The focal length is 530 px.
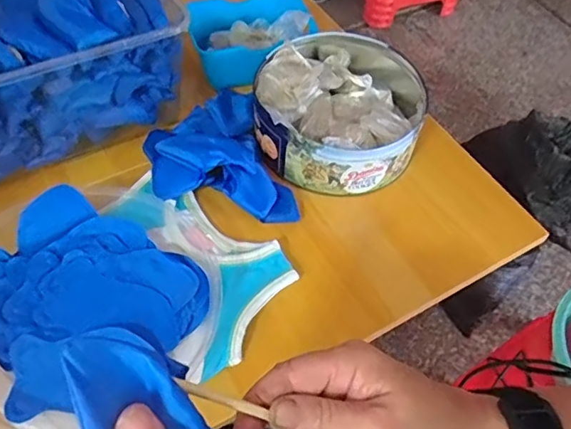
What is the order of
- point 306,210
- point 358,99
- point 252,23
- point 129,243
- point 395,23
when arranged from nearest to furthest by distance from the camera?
1. point 129,243
2. point 306,210
3. point 358,99
4. point 252,23
5. point 395,23

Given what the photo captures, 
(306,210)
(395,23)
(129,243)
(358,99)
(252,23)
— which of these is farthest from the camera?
(395,23)

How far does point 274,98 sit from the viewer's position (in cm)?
57.7

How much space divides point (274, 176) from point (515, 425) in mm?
360

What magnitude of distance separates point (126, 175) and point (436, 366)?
2.193 ft

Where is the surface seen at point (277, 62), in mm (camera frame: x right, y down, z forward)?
(-9, -170, 599)

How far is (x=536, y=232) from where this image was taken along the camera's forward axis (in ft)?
1.830

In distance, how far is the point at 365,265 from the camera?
53.0cm

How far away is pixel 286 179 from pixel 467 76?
98.2 centimetres

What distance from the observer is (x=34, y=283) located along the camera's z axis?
0.467 meters

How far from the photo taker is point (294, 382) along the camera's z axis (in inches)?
11.31

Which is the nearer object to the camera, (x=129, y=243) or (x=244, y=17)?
(x=129, y=243)

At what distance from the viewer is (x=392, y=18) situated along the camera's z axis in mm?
1431

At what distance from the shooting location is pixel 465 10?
5.013ft

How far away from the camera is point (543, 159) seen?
89.8 centimetres

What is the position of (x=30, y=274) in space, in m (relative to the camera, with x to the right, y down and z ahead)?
(-0.224, 0.053, 0.470)

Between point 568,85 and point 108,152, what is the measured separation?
1292 mm

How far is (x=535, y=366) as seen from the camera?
62.3 cm

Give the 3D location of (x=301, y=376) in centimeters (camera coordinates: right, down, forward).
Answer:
(0.9, 8.9, 28.9)

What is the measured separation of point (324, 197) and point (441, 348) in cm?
54.8

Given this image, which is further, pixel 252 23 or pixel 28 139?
pixel 252 23

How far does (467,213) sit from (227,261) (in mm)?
266

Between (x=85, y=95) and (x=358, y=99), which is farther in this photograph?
(x=358, y=99)
